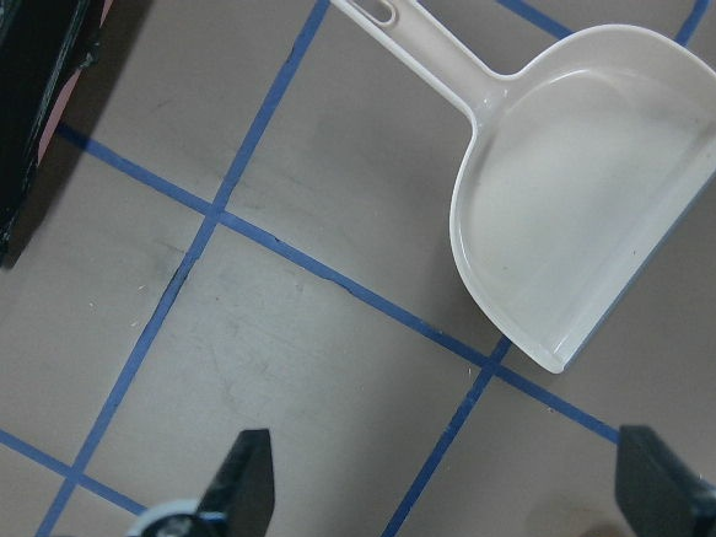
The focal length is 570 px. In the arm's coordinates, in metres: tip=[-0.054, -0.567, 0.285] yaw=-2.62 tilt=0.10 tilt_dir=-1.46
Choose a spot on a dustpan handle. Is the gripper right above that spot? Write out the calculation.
Dustpan handle: at (413, 36)
Where the gripper would land: (411, 303)
Error right in the picture: about 0.001 m
Error up in the picture: about 0.178 m
Picture right, in the arm's axes = (cos(yaw), sin(yaw)) = (cos(-2.62), sin(-2.62)) = (-0.867, -0.498)
Picture up, in the arm's axes = (-sin(yaw), cos(yaw)) = (0.498, -0.867)
Move = error right * picture right + error up * picture up = 0.001 * (-0.867, -0.498) + 0.178 * (0.498, -0.867) = (0.088, -0.155) m
New position = tip + move = (-0.054, -0.567) + (0.088, -0.155) = (0.034, -0.722) m
Distance to move = sqrt(0.088^2 + (-0.155)^2) = 0.178 m
Lined up (within 0.02 m)? 0.178 >= 0.02, so no
